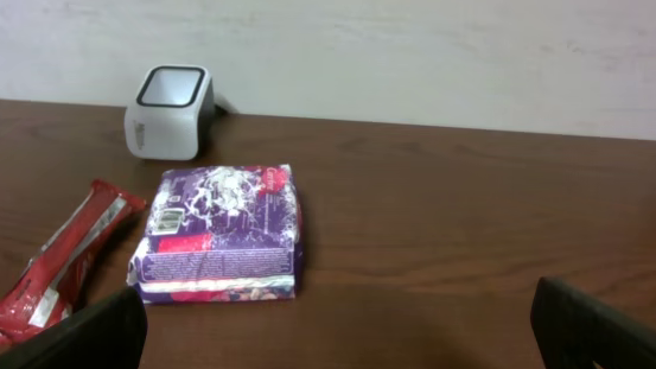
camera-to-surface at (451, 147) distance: 54 cm
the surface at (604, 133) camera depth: 59 cm
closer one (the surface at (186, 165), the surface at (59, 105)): the surface at (186, 165)
